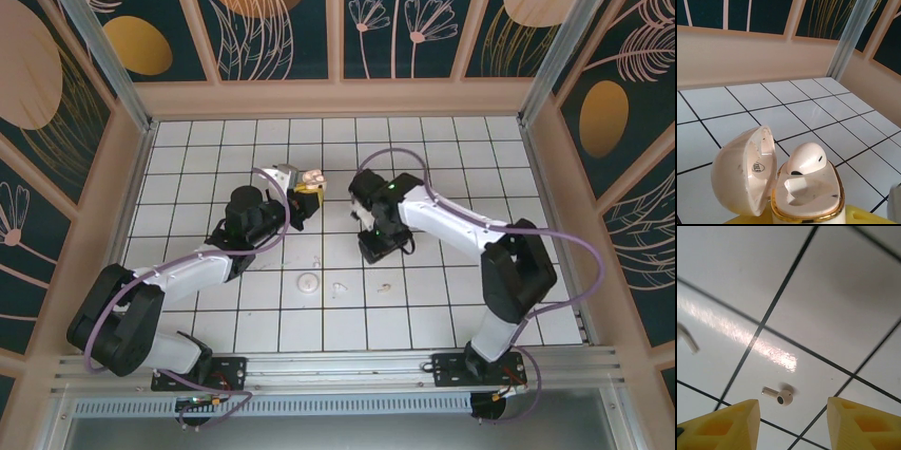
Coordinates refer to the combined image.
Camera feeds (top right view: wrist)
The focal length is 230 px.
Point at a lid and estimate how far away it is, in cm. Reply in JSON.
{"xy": [744, 170], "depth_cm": 6.6}
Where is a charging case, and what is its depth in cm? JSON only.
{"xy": [805, 217], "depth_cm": 6.0}
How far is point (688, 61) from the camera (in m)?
0.475
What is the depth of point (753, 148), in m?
0.078
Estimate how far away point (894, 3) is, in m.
0.663
